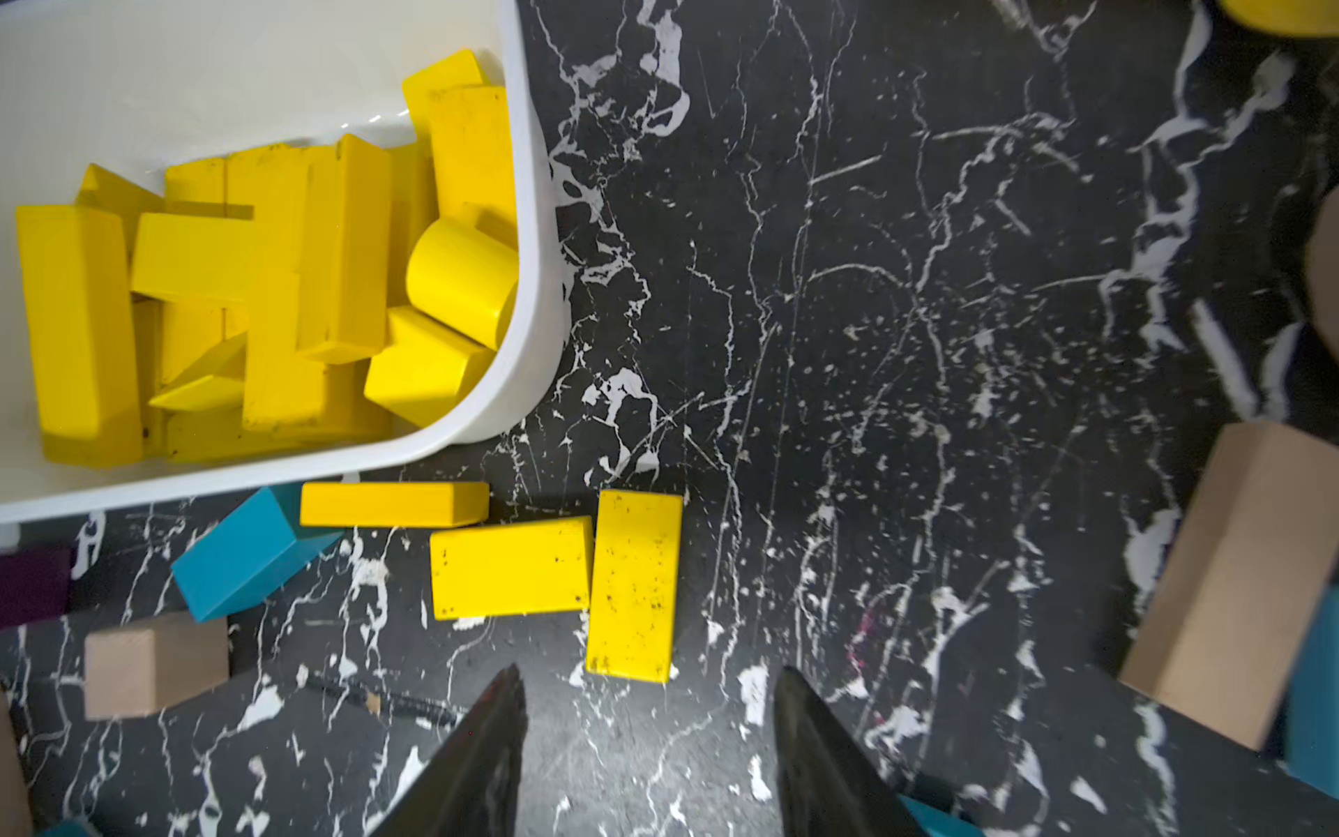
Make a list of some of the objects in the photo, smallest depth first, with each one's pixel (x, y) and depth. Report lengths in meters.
- yellow wooden block: [343, 287], 0.141 m
- yellow wooden block: [425, 367], 0.147 m
- yellow wooden block: [471, 146], 0.160 m
- yellow wooden block: [400, 504], 0.165 m
- yellow wooden block: [634, 582], 0.166 m
- yellow wooden block: [413, 204], 0.167 m
- yellow wooden block: [215, 381], 0.168 m
- yellow wooden block: [540, 566], 0.171 m
- yellow wooden block: [462, 68], 0.171 m
- beige wooden block: [146, 667], 0.172 m
- blue wooden block: [250, 555], 0.174 m
- yellow wooden block: [178, 257], 0.177 m
- yellow wooden block: [101, 188], 0.178 m
- yellow wooden block: [197, 187], 0.189 m
- yellow wooden block: [147, 314], 0.191 m

